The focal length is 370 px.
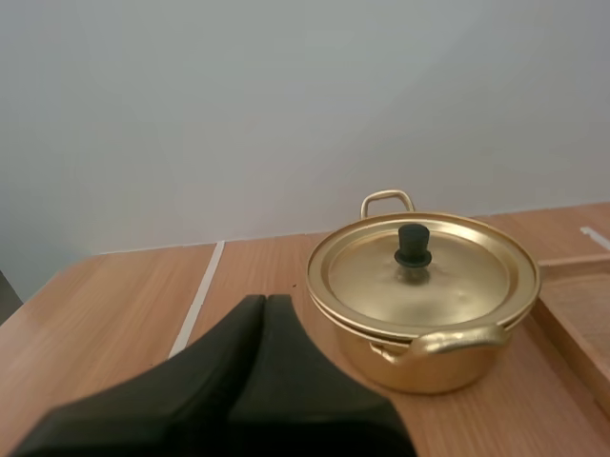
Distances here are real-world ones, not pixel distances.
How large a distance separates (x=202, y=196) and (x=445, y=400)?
36.1 cm

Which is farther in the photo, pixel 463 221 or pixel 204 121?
pixel 204 121

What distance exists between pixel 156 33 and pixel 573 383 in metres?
0.490

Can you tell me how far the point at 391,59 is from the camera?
0.404 meters

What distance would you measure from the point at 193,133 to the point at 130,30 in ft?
0.400

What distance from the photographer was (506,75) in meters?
0.412

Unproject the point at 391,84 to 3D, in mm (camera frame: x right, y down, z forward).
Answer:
(89, -162, 416)

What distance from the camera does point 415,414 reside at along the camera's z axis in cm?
25.2

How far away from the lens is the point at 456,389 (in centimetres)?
26.5

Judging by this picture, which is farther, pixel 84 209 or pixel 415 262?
pixel 84 209

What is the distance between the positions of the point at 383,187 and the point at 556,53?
0.773ft

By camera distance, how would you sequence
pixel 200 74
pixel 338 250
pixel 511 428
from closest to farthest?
pixel 511 428 < pixel 338 250 < pixel 200 74

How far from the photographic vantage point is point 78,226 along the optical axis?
498 mm

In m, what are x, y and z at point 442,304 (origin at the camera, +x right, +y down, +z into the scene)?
(0.086, 0.051, 0.243)

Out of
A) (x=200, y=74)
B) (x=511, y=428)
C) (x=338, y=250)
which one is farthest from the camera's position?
(x=200, y=74)

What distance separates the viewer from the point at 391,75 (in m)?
0.412

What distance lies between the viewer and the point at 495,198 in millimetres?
481

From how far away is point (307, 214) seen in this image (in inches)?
19.40

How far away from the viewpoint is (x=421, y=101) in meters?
0.425

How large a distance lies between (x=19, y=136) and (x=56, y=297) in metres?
0.199

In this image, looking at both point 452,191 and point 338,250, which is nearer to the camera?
point 338,250

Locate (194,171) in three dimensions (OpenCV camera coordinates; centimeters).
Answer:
(-14.6, -7.0, 46.4)

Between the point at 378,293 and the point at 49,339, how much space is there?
0.335m
